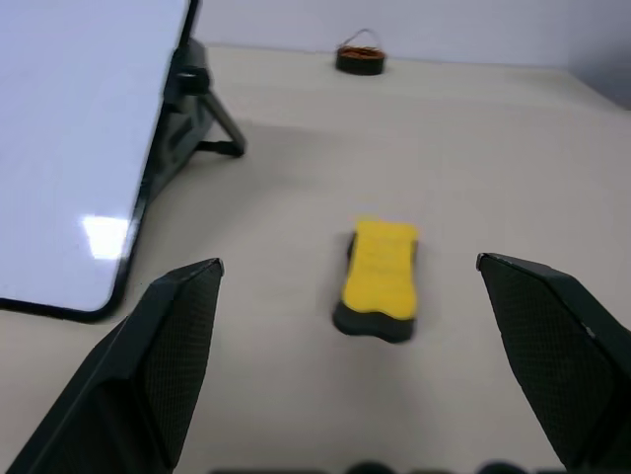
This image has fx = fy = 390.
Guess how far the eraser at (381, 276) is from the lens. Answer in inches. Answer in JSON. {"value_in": 7.6}
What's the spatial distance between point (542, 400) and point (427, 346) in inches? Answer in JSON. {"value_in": 4.0}
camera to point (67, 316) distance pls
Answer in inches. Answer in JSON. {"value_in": 7.0}
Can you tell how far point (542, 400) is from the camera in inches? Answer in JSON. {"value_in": 3.0}
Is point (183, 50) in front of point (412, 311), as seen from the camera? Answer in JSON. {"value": false}
